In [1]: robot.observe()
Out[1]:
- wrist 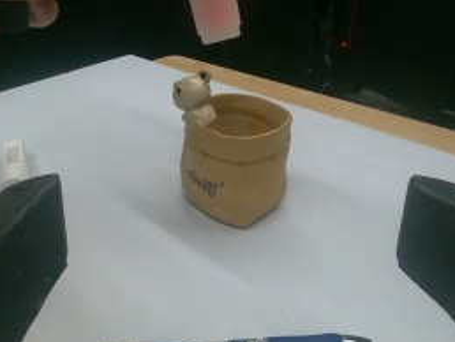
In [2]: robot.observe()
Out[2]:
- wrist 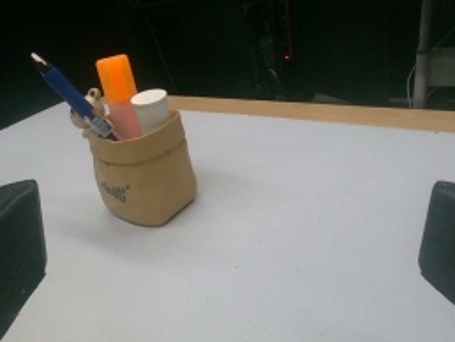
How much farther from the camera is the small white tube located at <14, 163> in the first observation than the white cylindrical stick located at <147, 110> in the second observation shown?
6.5 centimeters
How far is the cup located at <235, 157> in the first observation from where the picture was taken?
roughly 25.2 centimeters
